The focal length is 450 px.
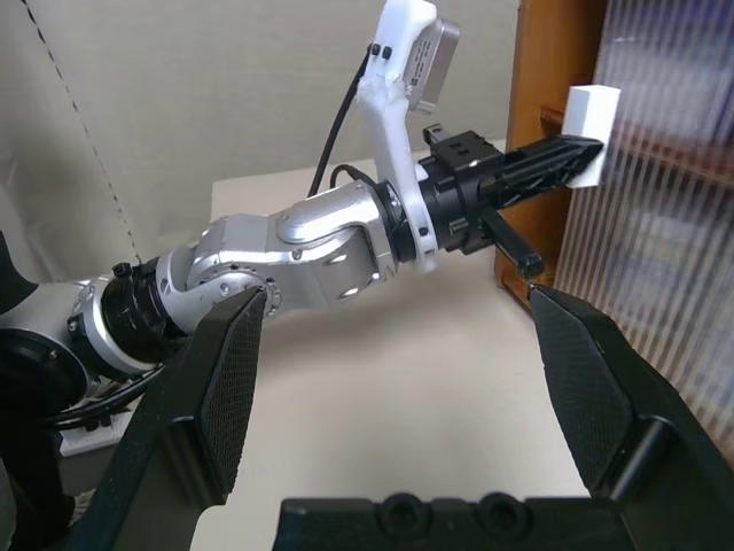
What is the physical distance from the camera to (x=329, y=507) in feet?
0.20

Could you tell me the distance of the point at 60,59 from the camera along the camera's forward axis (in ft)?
2.39

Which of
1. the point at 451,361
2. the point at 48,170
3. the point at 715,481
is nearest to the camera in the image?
the point at 715,481

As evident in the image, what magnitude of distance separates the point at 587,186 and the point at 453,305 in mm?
153

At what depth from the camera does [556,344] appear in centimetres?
9.5

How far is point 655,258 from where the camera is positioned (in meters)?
0.24

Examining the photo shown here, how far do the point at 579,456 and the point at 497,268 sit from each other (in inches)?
13.01

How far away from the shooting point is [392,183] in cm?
23.5

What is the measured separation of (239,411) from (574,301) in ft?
0.23

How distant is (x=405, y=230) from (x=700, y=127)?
141 millimetres

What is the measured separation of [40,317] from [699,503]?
0.29 m

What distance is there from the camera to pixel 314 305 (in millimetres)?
246

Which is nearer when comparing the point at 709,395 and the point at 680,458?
the point at 680,458

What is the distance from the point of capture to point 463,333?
353 mm

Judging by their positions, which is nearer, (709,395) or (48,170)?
(709,395)

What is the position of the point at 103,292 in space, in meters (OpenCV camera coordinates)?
(-0.147, 0.010, 0.257)

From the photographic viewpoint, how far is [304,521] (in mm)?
60

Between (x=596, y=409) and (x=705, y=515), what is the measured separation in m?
0.02

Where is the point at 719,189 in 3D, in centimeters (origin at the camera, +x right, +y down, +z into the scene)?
(16.0, -3.8, 19.9)

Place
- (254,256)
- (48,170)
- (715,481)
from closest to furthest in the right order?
1. (715,481)
2. (254,256)
3. (48,170)

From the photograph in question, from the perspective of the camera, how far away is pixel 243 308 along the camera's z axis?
0.10 m

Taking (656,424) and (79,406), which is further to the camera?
(79,406)

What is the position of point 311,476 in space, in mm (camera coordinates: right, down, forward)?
(-29, 120, 268)
